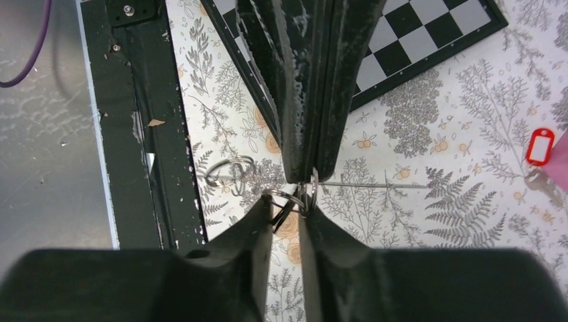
From the end effector fingertips to the chessboard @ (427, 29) it is 0.327 m.
